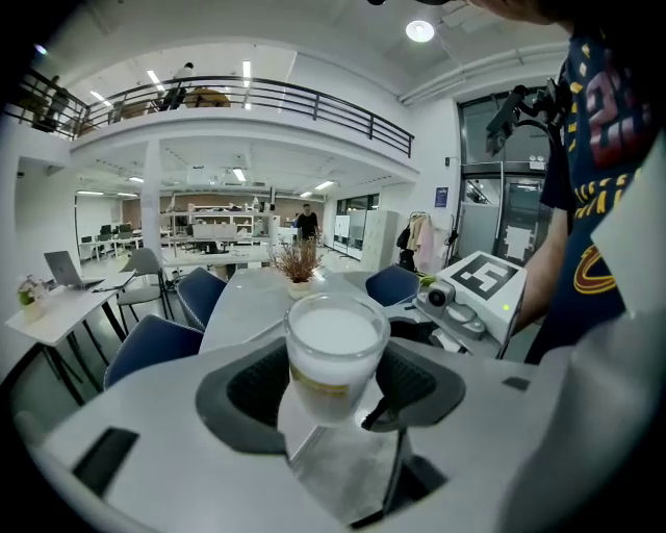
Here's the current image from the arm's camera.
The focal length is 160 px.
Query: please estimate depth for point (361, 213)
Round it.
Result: ~5.3 metres
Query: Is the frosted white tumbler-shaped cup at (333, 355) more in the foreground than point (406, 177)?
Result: Yes
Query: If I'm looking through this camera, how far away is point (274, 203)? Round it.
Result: ~2.4 metres
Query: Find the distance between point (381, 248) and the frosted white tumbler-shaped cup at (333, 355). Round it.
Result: ~4.3 metres
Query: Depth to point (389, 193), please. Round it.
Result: ~4.3 metres
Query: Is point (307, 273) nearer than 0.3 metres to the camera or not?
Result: No
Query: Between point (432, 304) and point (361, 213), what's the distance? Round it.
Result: ~5.5 metres
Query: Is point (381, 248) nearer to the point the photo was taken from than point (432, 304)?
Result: No
